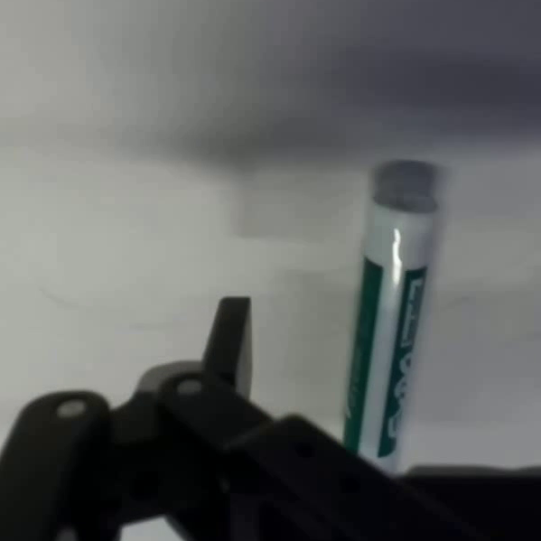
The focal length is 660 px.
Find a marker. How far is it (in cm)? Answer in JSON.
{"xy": [405, 206], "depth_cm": 18.4}
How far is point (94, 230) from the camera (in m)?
0.189
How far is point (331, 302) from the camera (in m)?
0.205
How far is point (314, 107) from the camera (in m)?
0.180
